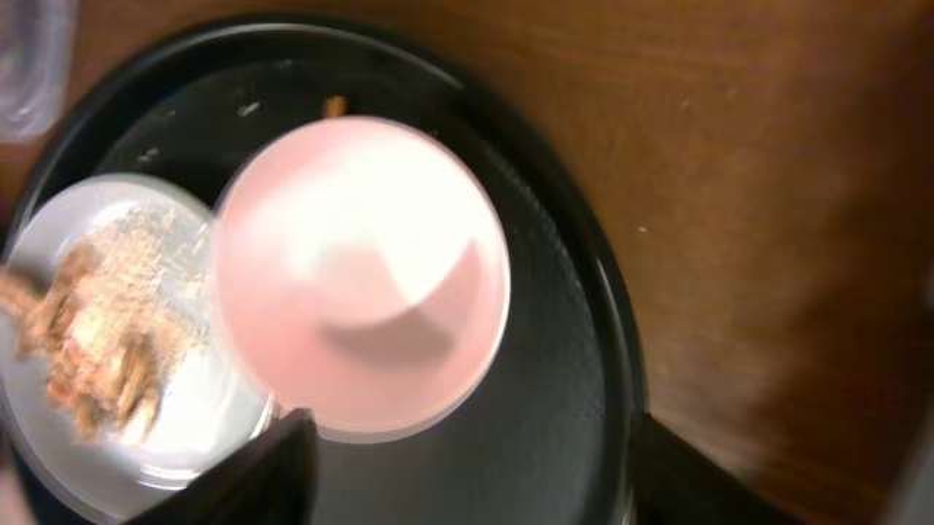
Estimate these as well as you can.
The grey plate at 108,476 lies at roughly 11.1 inches from the camera.
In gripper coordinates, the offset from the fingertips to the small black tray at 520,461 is 1.0 inches to the right, 4.1 inches down and 3.5 inches forward.
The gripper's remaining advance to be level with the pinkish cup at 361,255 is 5.3 inches.
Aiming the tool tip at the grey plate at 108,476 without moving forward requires 8.4 inches to the left and 6.4 inches down.
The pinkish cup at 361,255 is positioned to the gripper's left.
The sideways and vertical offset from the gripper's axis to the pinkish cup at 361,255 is 2.0 inches to the left and 0.8 inches down.
